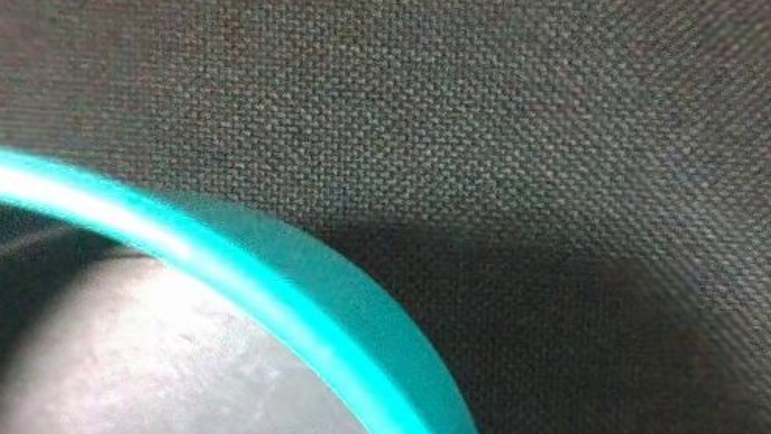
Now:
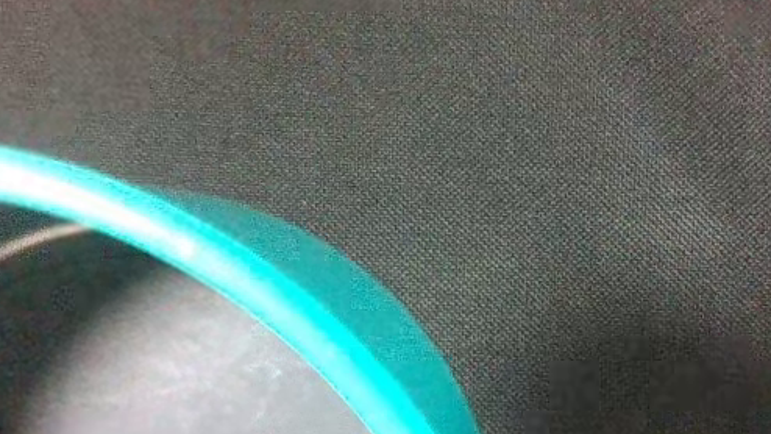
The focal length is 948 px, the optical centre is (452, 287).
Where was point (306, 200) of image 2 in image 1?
hidden
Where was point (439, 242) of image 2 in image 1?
out of view
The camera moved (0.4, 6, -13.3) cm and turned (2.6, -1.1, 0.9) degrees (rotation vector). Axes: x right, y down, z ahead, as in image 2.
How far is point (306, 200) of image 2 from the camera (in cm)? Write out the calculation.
In image 1: hidden, so can't triangulate
Depth ≈ 32.9 cm
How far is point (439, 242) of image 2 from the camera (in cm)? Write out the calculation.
In image 1: out of view, so can't triangulate
Depth ≈ 33.1 cm
